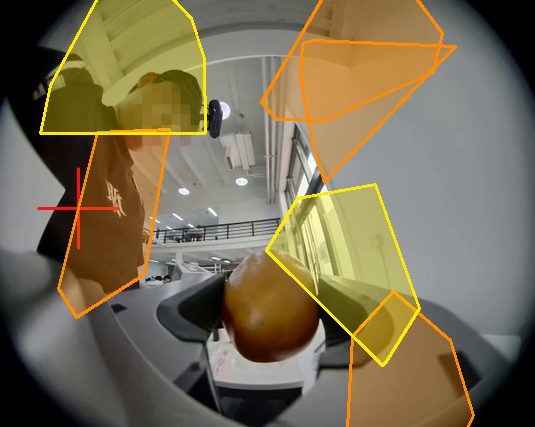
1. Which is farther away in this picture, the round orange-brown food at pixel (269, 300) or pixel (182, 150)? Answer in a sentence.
My answer is pixel (182, 150).
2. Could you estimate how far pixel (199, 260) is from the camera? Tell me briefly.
Roughly 19.7 feet from the viewpoint.
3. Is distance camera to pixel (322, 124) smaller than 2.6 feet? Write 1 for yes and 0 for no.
0
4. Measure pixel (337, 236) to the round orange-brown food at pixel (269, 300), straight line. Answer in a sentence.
I get 7.6 feet.
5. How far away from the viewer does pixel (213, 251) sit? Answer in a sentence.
It's 17.8 feet away.
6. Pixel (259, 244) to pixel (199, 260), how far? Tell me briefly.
approx 11.5 feet
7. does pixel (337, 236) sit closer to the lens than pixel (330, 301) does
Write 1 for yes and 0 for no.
0
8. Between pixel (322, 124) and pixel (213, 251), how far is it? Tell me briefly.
Straight line: 19.5 feet.
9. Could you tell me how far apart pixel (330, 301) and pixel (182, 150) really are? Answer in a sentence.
That's roughly 19.1 feet.
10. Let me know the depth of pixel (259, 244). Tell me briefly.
Roughly 18.3 feet.
